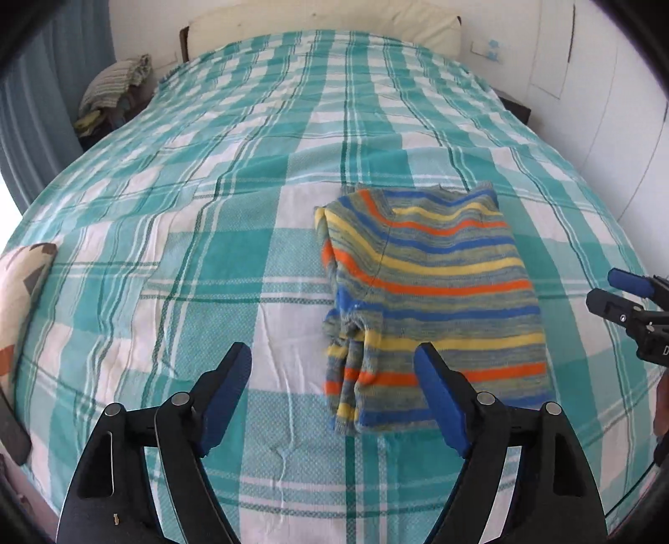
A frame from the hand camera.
> Please report the distance between the lens and the point at (416, 126). Answer in a sentence.
In camera coordinates, the point at (416, 126) has a depth of 45.0 cm.
> how far is it the striped knit garment at (435, 293) to the point at (170, 274)
Answer in a sentence.
The vector from the striped knit garment at (435, 293) to the point at (170, 274) has a length of 25.4 cm.
> Could you estimate how far the striped knit garment at (435, 293) is from the camera? Answer in a sentence.
The estimated depth of the striped knit garment at (435, 293) from the camera is 19.7 cm.
> Estimate the depth separation of the point at (299, 73) relative to the point at (462, 408). Answer in a sentence.
Behind the point at (462, 408), at a greater camera distance, sits the point at (299, 73), by 74.3 cm.
> depth of the point at (445, 106)
Answer in a sentence.
Along the camera's viewing axis, the point at (445, 106) is 60.9 cm out.
> I want to know how far the point at (339, 136) is from the camera. Answer in a sentence.
The estimated depth of the point at (339, 136) from the camera is 40.4 cm.
> Need depth of the point at (183, 240) from the camera. Answer in a sentence.
From the lens, the point at (183, 240) is about 25.8 cm away.
